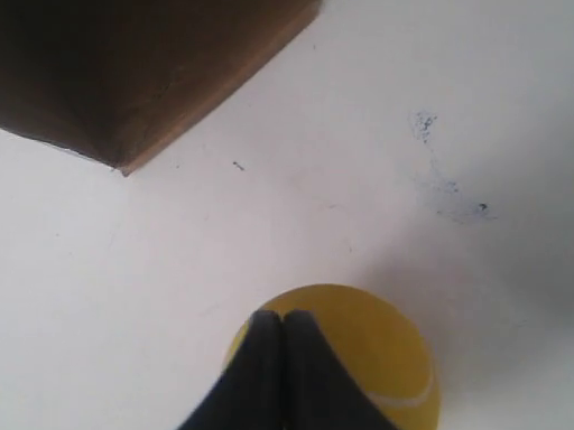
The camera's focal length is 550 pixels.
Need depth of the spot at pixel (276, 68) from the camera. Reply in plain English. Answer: The camera is separated from the spot at pixel (276, 68) by 0.216 metres.
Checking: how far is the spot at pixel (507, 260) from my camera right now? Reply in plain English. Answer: Looking through the camera, the spot at pixel (507, 260) is about 0.172 metres away.
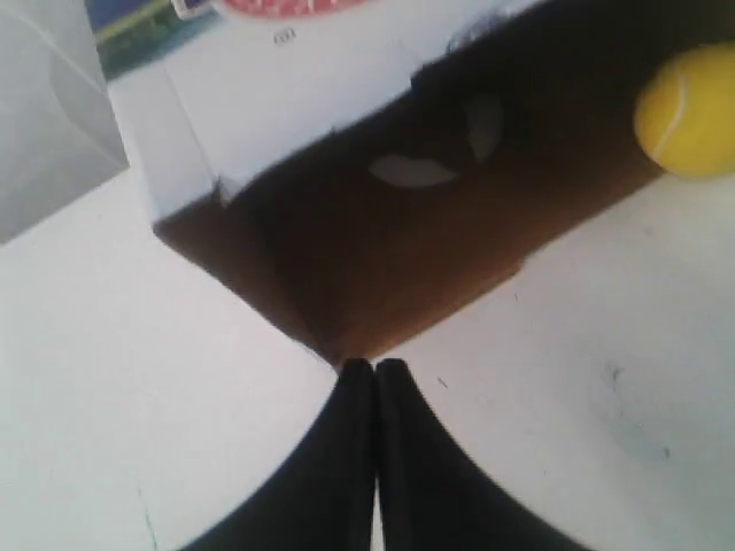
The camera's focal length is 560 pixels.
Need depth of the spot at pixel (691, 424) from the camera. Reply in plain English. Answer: The camera is separated from the spot at pixel (691, 424) by 0.218 metres.
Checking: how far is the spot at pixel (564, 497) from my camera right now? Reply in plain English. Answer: Looking through the camera, the spot at pixel (564, 497) is about 0.218 metres away.
